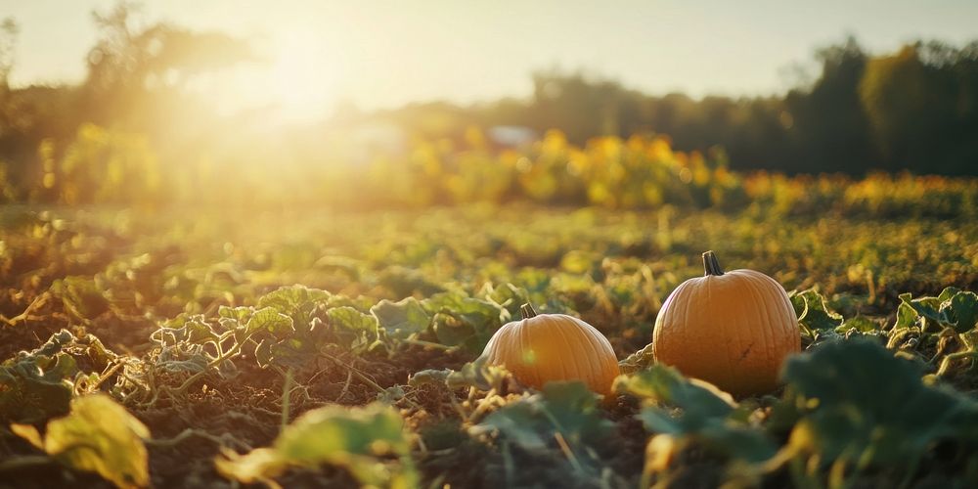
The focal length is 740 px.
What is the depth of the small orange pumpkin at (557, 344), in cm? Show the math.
Edge pixels: (492, 335), (619, 374)
Actual size ≈ 38.1 cm
Size in the image = √((619 − 492)² + (374 − 335)²) = 133 px
Depth = focal length × actual size / size in the image = 740 × 38.1 / 133 = 212.0 cm
